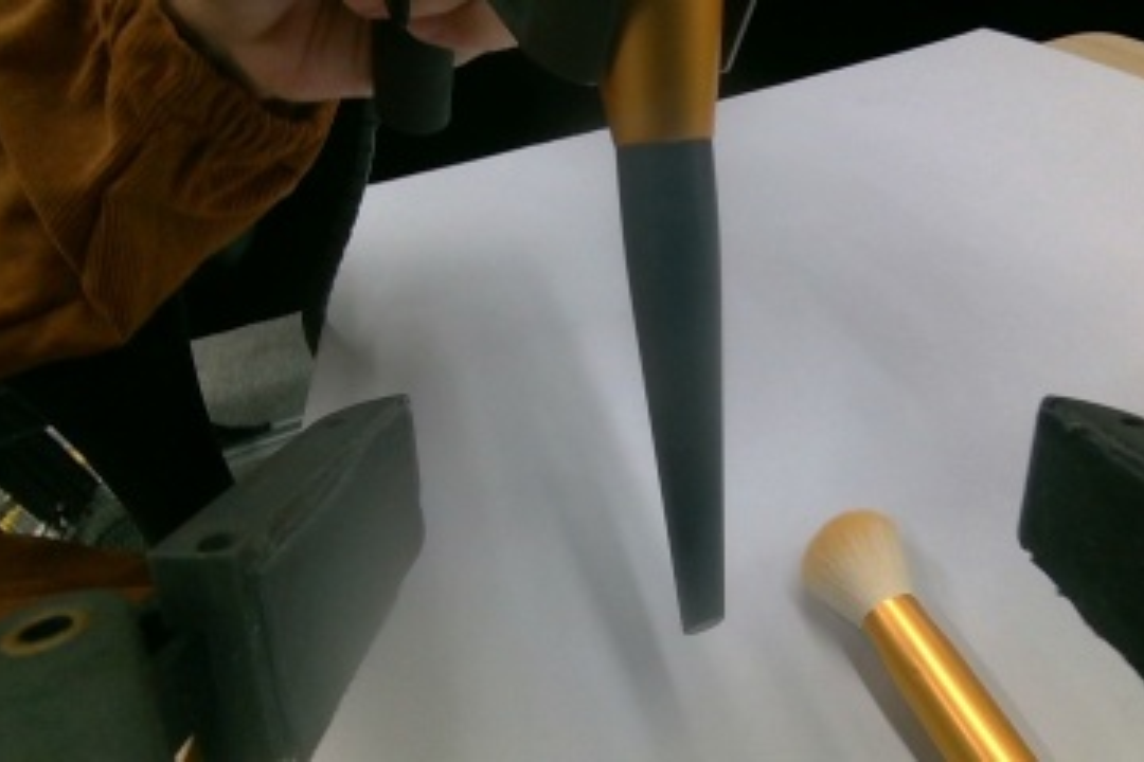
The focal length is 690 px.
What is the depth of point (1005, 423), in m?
0.236
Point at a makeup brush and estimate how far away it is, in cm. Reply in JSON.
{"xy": [856, 569], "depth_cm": 17.8}
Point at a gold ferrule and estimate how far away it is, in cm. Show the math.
Pixel: (961, 719)
Opposite edges: (917, 709), (971, 670)
Size in pixels = √((971 − 917)² + (709 − 670)²) = 67 px
Actual size ≈ 1.6 cm
Depth = focal length × actual size / size in pixels = 690 × 1.6 / 67 = 16.5 cm
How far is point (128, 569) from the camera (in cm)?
39.9
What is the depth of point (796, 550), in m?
0.212
